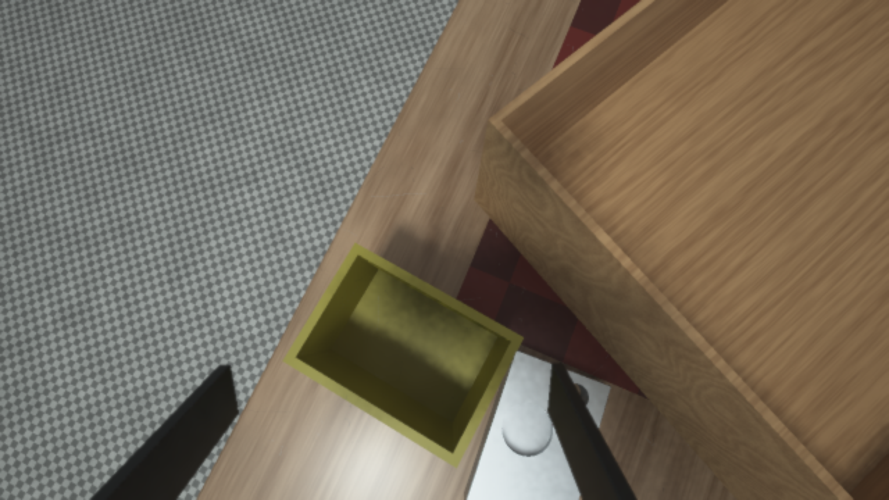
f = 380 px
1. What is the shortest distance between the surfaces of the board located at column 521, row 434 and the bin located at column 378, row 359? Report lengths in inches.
0.3
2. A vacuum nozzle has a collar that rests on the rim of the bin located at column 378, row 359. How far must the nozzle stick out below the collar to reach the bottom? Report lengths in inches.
2.3
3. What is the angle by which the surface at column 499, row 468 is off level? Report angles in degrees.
0
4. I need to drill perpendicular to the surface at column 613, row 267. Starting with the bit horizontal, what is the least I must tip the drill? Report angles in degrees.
1
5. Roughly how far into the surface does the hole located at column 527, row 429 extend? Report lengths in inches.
0.2
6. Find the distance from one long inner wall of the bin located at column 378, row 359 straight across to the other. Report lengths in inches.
2.3
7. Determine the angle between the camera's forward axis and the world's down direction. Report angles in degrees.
11
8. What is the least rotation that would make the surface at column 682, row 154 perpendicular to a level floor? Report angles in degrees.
90
